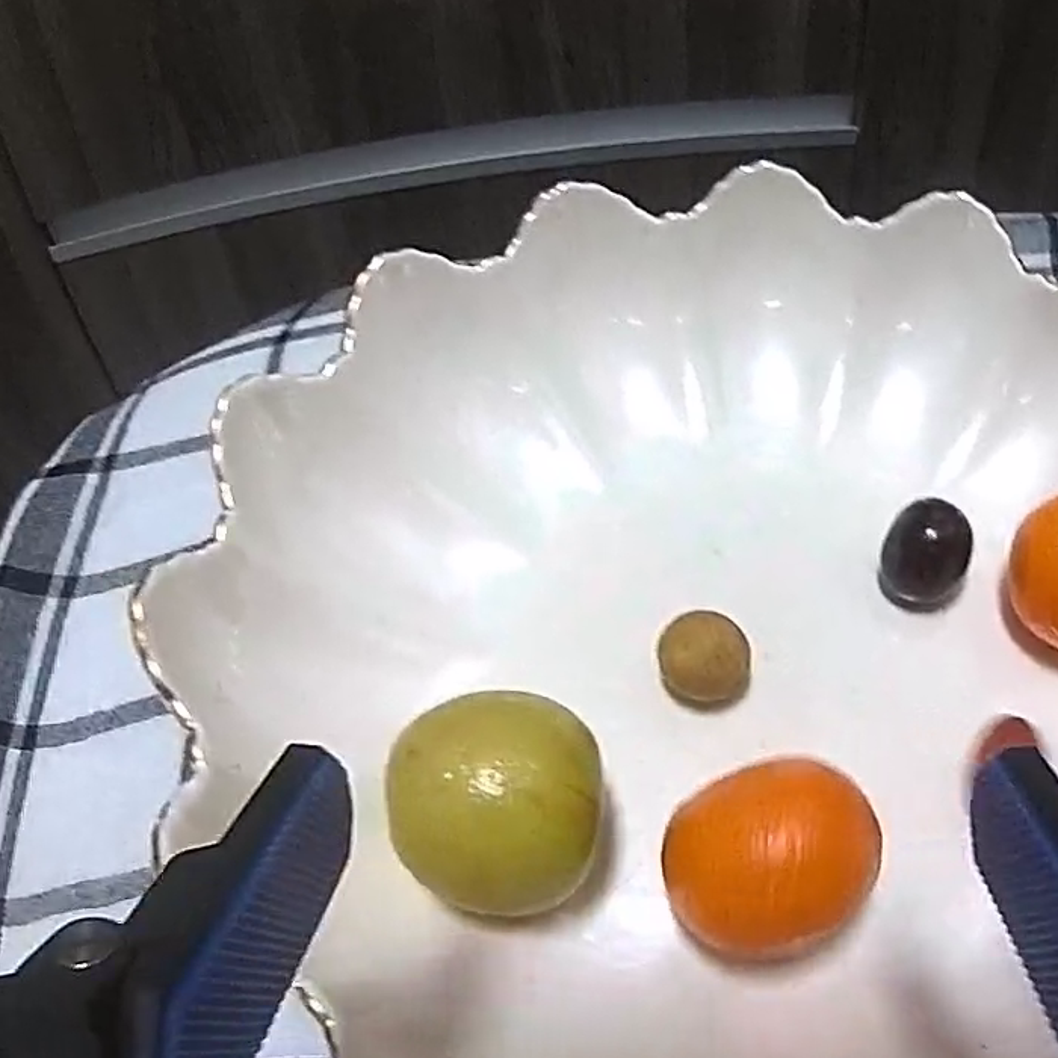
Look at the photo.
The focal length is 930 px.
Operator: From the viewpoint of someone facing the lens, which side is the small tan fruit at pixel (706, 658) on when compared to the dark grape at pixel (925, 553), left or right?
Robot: Right.
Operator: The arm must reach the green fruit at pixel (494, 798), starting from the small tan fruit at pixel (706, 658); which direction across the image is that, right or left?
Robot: Left.
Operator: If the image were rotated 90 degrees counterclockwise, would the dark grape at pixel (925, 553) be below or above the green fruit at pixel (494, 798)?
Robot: Above.
